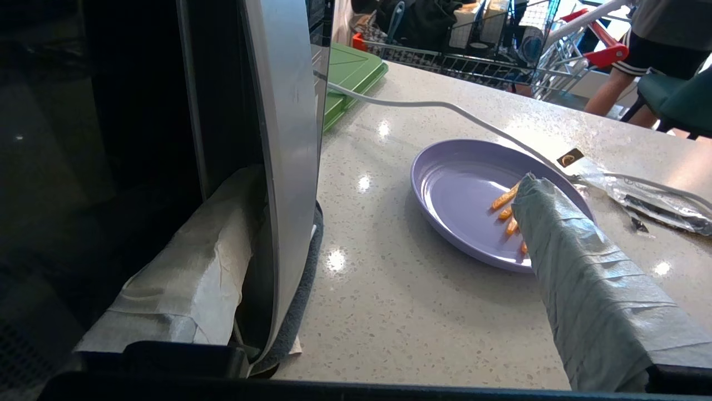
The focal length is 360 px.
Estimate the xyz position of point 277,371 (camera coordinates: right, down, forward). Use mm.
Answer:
(-56, 118, 251)

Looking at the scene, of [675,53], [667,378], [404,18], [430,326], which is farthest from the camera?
[675,53]

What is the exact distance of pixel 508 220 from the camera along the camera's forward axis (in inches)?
15.33

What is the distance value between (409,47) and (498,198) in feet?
2.73

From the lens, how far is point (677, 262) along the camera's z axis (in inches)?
14.92

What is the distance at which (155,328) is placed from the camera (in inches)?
2.67

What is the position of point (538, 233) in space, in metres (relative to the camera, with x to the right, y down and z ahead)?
(0.056, 0.010, 0.109)

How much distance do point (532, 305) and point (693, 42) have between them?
2575mm

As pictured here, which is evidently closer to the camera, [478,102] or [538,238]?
[538,238]

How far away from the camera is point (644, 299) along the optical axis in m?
0.08

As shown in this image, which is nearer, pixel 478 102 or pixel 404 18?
pixel 478 102

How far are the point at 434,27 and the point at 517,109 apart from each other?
0.59 metres

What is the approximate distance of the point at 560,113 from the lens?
604mm

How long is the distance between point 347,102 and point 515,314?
1.116ft

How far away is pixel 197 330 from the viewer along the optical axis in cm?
7.3

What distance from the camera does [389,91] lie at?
561 mm

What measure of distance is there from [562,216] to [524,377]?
220 mm

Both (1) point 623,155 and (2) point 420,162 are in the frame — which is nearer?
(2) point 420,162

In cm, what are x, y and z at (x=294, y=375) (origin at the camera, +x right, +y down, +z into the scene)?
(-4.3, 12.0, 24.9)

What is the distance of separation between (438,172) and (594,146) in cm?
29.1

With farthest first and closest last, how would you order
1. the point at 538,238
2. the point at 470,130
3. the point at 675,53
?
the point at 675,53
the point at 470,130
the point at 538,238

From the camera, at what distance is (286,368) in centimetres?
25.2

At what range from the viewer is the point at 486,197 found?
0.41 m
